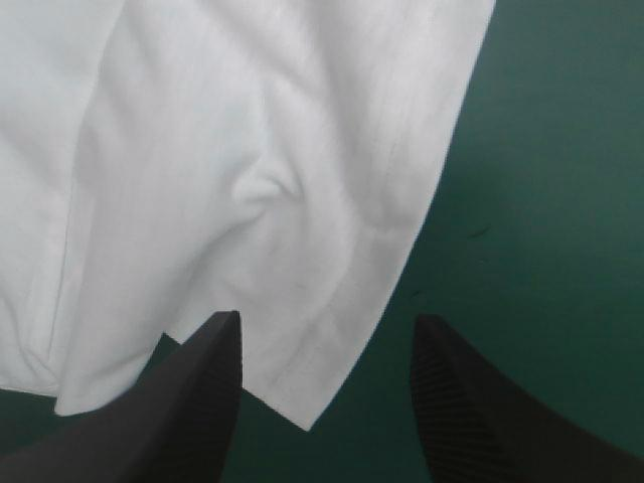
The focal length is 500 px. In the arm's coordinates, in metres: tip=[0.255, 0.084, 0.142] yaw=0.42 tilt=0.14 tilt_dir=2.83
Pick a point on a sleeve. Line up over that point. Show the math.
Sleeve: at (301, 393)
Going straight down, the gripper lands at: (342, 264)
Offset right in the picture: about -0.014 m
Offset up in the picture: about -0.054 m
Picture right, in the arm's axes = (cos(yaw), sin(yaw)) = (cos(0.42), sin(0.42)) = (0.913, 0.408)
Picture up, in the arm's axes = (-sin(yaw), cos(yaw)) = (-0.408, 0.913)
Move = offset right * picture right + offset up * picture up = -0.014 * (0.913, 0.408) + (-0.054) * (-0.408, 0.913) = (0.009, -0.055) m
Goal = tip + move = (0.255, 0.084) + (0.009, -0.055) = (0.264, 0.029) m
Distance to move = sqrt(0.009^2 + (-0.055)^2) = 0.056 m
Already lined up (within 0.02 m)? 0.056 >= 0.02, so no
